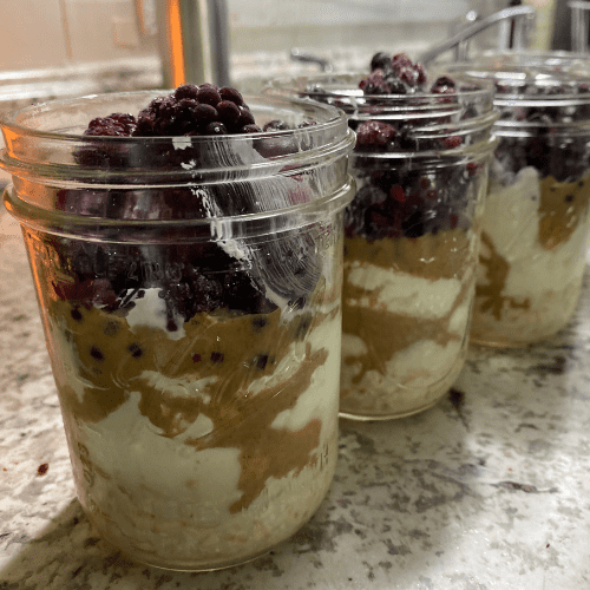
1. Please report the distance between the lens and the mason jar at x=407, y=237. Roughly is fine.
32 cm
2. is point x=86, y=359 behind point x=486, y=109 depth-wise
No
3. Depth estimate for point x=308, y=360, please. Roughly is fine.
27 cm
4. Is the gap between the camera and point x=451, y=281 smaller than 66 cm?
Yes
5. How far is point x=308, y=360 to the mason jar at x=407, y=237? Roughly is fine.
7 cm
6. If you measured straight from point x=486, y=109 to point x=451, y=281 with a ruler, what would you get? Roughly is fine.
6 cm
